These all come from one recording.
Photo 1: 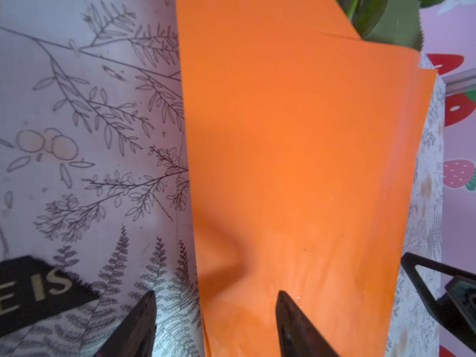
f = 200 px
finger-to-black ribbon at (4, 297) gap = 8.2 cm
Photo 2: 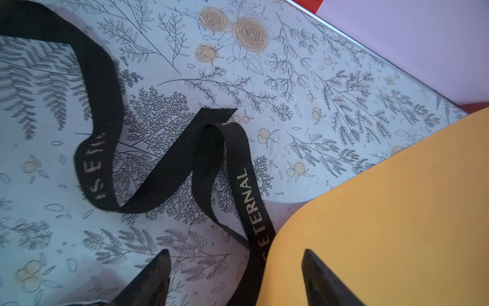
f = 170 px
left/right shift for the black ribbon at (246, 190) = 0.9 cm right
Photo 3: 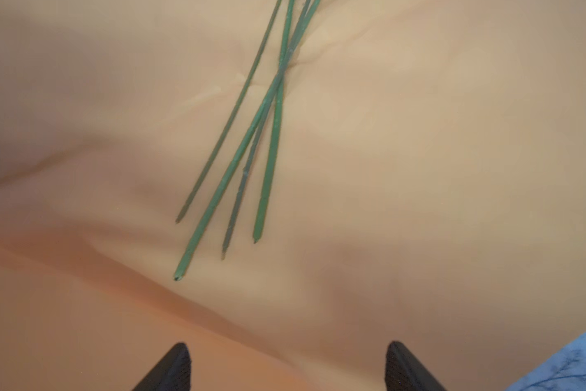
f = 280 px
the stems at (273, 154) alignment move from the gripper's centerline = 1.0 cm left and 2.1 cm up
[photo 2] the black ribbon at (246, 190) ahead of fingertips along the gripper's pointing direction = 6.3 cm
